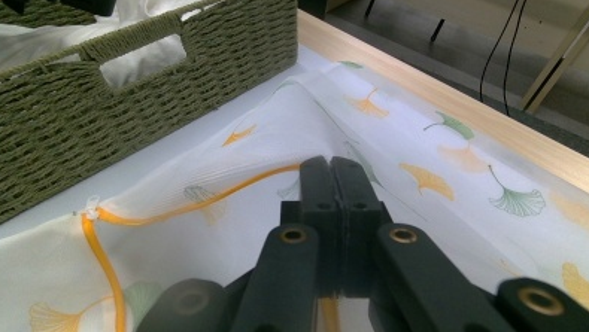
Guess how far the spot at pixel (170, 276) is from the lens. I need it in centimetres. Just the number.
25.9

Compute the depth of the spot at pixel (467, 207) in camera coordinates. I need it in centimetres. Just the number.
29.6

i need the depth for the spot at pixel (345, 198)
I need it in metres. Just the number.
0.082

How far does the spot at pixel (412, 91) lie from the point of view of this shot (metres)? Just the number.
0.424

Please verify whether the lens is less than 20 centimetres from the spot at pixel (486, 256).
no

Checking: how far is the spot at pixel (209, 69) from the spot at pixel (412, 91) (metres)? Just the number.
0.258

